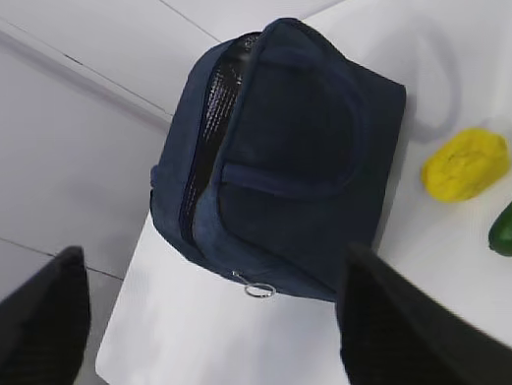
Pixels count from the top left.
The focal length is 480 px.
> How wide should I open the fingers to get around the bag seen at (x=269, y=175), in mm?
217 mm.
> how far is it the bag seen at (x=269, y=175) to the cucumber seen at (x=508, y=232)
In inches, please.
6.7 in.
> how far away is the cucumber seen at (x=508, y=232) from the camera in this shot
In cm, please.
34.1 cm.
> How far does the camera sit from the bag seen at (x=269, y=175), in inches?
14.6 in.
